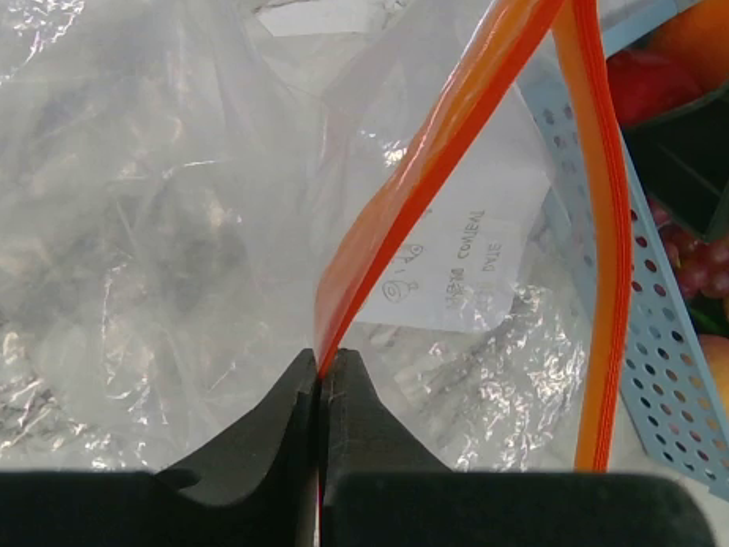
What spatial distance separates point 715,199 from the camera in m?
0.271

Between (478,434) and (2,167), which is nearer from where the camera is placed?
(2,167)

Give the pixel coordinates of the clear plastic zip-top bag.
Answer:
(161, 199)

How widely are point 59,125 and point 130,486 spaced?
27.7 cm

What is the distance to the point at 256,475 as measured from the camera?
0.245 feet

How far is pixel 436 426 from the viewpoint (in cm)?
35.7

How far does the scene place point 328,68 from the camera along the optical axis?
0.319m

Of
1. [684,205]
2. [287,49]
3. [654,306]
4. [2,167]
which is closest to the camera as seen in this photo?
[2,167]

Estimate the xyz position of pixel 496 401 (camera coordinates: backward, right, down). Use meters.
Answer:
(-0.373, 0.080, 0.077)

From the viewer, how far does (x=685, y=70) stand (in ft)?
1.098

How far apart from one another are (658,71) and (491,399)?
0.202 meters

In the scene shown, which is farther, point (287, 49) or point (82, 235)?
point (287, 49)

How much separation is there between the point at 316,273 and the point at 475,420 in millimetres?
135

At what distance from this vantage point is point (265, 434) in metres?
0.091

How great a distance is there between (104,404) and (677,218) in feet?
0.920

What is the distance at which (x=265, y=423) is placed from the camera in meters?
0.096

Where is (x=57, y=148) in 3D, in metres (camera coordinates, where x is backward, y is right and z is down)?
(-0.269, -0.135, -0.055)

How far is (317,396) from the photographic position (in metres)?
0.113
